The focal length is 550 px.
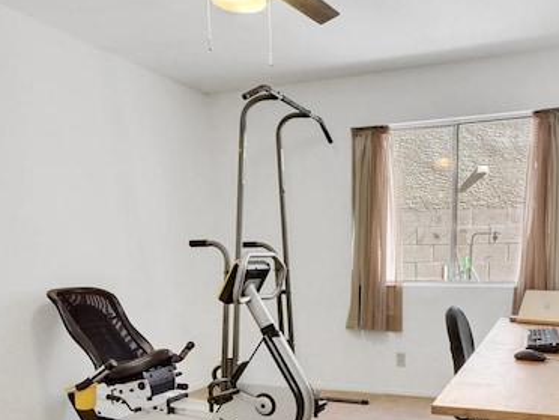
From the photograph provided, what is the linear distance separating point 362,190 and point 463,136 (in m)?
0.90

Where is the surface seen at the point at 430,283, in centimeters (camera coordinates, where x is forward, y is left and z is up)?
(456, -121, -60)

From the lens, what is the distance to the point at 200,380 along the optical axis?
16.0ft

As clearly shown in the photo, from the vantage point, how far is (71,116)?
11.9 feet

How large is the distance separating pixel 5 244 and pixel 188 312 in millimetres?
2073

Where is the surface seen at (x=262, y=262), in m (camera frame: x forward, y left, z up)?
(3.17, 0.11, -0.31)

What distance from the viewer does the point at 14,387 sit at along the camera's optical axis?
3.06 metres

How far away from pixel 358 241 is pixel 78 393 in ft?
8.32

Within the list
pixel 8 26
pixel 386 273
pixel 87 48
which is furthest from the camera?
pixel 386 273

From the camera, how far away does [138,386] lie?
3.18 metres

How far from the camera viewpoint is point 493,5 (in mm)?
3411

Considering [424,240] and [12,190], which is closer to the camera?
[12,190]

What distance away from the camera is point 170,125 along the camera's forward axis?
15.4 feet

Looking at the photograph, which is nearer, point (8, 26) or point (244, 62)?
point (8, 26)

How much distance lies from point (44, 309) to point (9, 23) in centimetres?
176

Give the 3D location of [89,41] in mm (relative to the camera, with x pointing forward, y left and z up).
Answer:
(3728, 1333, 1179)

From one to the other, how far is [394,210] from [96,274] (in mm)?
2458

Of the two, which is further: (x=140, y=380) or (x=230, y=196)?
(x=230, y=196)

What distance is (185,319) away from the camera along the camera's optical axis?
189 inches

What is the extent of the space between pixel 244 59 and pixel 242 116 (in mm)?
745

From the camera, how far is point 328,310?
189 inches

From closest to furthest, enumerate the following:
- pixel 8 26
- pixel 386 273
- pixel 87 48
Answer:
1. pixel 8 26
2. pixel 87 48
3. pixel 386 273

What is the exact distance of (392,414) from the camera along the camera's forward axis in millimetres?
4003
